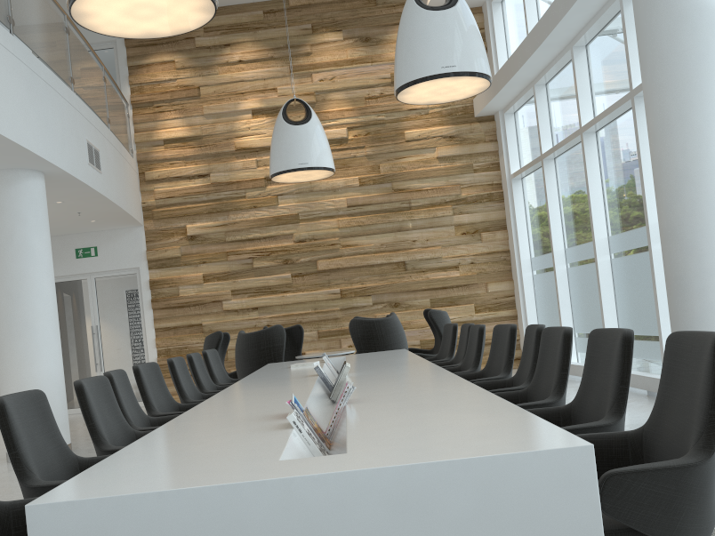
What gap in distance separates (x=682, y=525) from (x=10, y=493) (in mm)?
5683

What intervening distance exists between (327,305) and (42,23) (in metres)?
6.43

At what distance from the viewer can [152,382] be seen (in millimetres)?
5674

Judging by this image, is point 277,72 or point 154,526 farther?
point 277,72

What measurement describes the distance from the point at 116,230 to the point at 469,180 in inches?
240

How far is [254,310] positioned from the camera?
43.9 ft

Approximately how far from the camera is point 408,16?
278 inches

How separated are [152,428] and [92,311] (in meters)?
9.61

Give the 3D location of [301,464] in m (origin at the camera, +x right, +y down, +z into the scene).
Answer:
(-0.16, 0.56, 2.20)

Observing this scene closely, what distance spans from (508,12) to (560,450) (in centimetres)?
1202

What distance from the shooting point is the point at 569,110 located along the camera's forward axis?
425 inches

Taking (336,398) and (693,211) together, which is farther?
(693,211)

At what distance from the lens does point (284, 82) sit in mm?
13602

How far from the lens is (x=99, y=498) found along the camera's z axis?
203cm

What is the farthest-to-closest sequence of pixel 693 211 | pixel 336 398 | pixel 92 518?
pixel 693 211
pixel 336 398
pixel 92 518

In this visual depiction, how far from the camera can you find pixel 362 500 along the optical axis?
204cm

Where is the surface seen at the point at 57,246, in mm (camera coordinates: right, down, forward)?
(-5178, -367, 13522)

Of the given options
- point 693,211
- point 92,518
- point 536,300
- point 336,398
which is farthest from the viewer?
point 536,300

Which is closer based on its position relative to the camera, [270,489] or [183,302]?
[270,489]

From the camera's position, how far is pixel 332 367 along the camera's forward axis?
24.7 feet

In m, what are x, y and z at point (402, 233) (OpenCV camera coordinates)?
(0.76, -0.58, 13.40)

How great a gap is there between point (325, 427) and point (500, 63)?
10.5 meters

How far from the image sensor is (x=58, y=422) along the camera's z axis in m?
8.31
